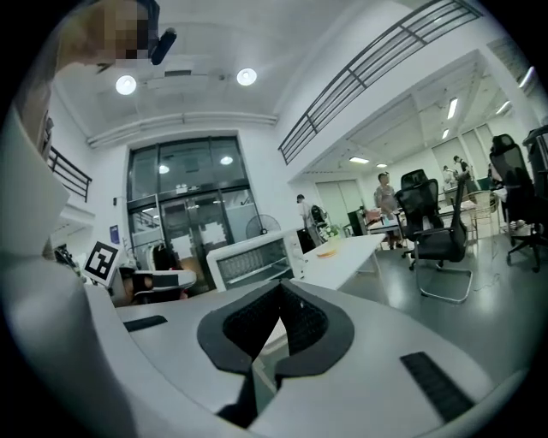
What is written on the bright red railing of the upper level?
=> The railing is black, not red, and no writing is visible on it.
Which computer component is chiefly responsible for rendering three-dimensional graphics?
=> The graphics processing unit (GPU).
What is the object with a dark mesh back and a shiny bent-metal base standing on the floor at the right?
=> It is an office chair.
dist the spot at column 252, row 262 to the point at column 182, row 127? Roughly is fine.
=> 4.5m
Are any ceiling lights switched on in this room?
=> Yes, several are on.
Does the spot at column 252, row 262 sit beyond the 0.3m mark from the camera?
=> Yes
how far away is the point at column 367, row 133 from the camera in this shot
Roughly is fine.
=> 2.5m
